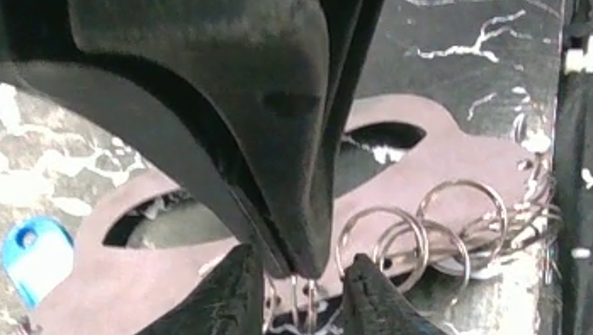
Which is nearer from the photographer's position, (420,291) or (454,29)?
(420,291)

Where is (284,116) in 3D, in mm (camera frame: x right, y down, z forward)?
(-2, -7, 108)

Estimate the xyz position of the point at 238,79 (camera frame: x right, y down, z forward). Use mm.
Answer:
(-7, -12, 97)

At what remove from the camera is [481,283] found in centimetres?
22.9

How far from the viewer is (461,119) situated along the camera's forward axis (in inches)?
9.74

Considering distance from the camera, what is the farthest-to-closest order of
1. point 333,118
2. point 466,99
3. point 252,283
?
point 466,99 → point 333,118 → point 252,283

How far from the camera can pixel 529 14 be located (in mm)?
260

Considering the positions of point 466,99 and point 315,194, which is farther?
point 466,99

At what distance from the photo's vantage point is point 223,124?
0.397 feet

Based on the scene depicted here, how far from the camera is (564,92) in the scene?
0.252 m

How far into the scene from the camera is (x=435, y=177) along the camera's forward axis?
23.6cm

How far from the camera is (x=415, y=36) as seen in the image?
10.22 inches

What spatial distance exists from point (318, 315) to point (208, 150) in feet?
0.389

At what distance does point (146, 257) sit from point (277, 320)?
0.149ft

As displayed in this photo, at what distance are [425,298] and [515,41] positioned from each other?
0.097 metres

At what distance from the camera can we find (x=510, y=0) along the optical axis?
26.2 cm

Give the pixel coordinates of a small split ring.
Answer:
[301,301]

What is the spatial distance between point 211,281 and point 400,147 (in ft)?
0.426
